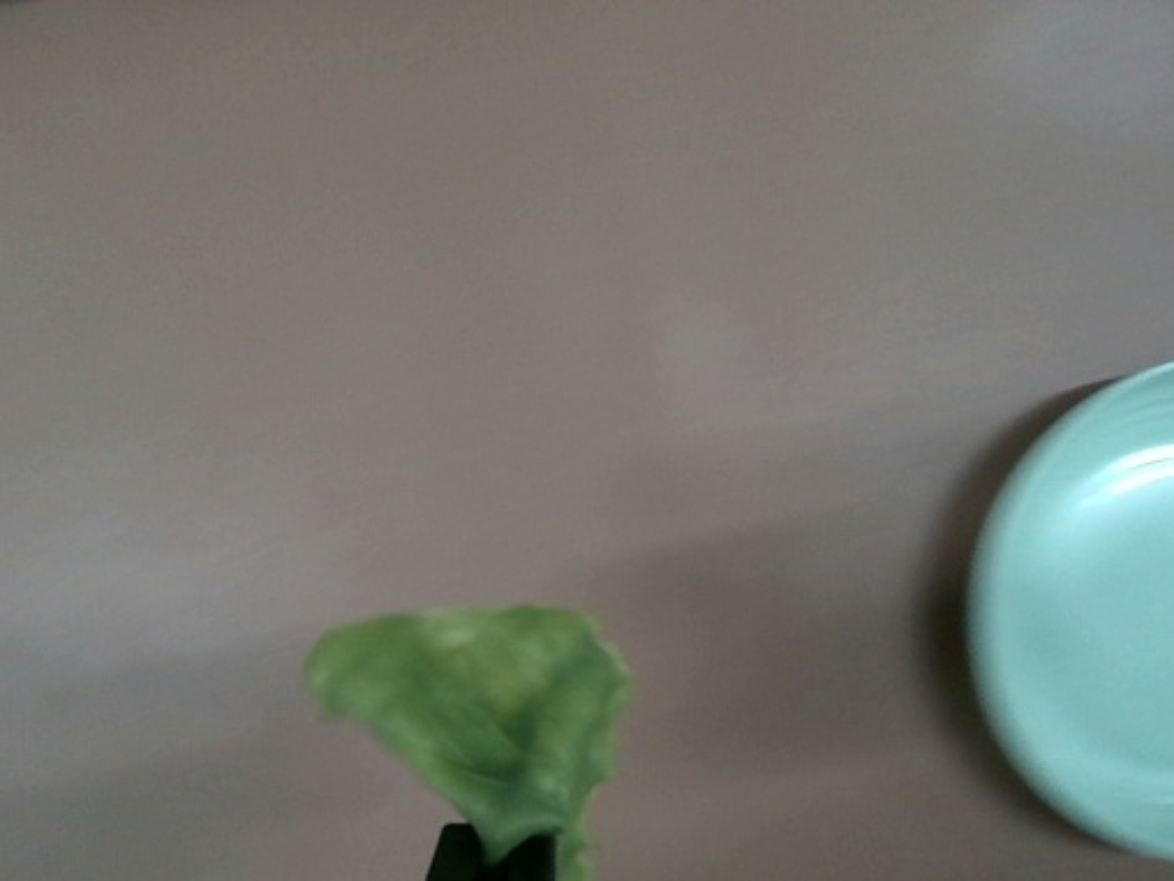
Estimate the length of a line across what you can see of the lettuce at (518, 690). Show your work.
Physical size: about 4.2 cm
Opposite edges: (431, 786), (585, 617)
Size in the image = sqrt((585 - 431)^2 + (786 - 617)^2) = 229 px
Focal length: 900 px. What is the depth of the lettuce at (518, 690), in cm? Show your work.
Distance = focal length * physical size / size in the image = 900 * 4.2 / 229 = 16.5 cm
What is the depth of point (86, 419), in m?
0.362
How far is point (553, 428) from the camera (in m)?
0.366
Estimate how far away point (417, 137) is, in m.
0.362
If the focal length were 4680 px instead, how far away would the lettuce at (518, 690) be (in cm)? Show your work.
Distance = focal length * physical size / size in the image = 4680 * 4.2 / 229 = 85.8 cm
